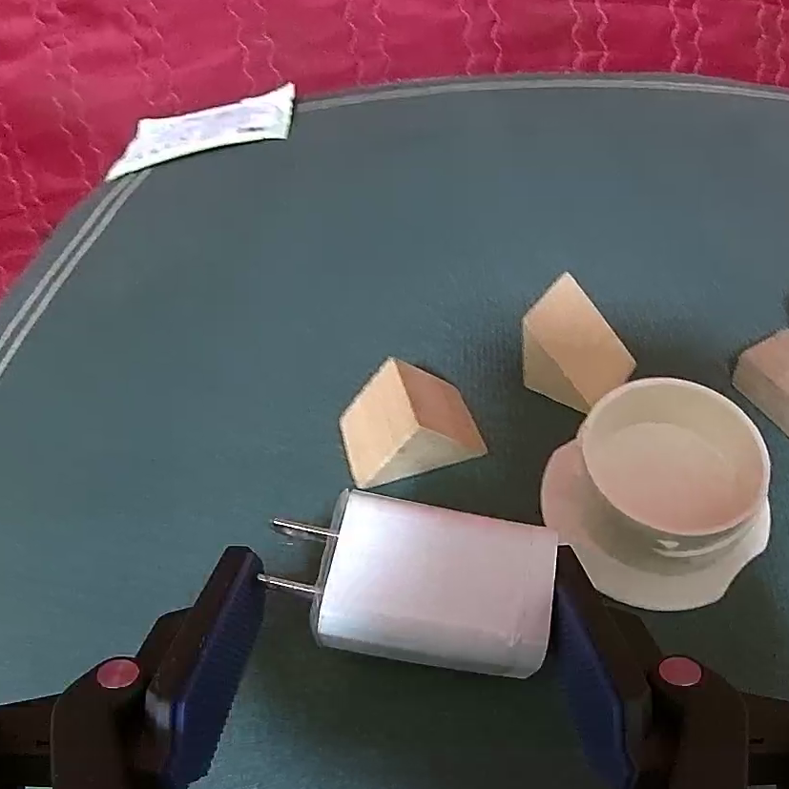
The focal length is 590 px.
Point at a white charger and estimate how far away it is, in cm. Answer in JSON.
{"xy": [418, 583], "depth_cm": 10.5}
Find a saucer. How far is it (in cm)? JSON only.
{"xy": [651, 578], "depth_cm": 13.3}
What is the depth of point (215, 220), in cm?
30.9
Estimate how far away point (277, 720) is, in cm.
12.4
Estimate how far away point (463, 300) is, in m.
0.227
